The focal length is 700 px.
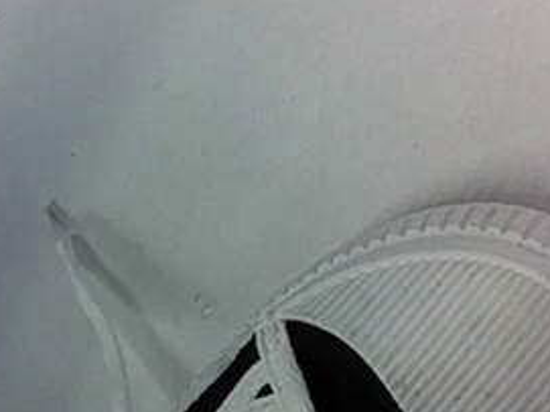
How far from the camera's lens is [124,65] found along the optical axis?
0.236 metres

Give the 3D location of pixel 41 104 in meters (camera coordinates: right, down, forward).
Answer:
(-0.087, -0.039, 0.252)

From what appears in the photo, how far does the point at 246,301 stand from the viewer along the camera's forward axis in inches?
7.63

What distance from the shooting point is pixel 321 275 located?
0.479 feet

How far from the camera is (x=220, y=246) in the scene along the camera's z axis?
0.663ft

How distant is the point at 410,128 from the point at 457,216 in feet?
0.168

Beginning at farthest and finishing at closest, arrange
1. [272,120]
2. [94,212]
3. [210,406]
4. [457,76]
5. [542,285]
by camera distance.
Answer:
[94,212], [272,120], [457,76], [210,406], [542,285]

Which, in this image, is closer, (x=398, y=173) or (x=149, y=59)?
(x=398, y=173)

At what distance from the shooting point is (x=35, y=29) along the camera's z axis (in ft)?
0.865

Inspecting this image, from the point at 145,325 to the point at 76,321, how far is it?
0.029 metres

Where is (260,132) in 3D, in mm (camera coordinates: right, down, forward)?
(-4, -21, 204)

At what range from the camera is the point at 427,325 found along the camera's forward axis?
0.128 metres

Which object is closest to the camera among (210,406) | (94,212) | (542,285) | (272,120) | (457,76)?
(542,285)

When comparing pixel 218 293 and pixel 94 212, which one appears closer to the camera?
pixel 218 293

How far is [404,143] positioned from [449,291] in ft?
0.209

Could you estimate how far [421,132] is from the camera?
18.2cm

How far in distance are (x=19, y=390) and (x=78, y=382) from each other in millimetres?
29

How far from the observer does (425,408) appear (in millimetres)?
125

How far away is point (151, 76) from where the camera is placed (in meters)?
0.229

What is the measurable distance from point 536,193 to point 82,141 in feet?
0.496

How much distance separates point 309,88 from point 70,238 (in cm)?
9.6

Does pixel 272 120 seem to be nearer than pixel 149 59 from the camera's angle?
Yes

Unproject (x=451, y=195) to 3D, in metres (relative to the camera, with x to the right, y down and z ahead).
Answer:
(0.045, -0.003, 0.174)
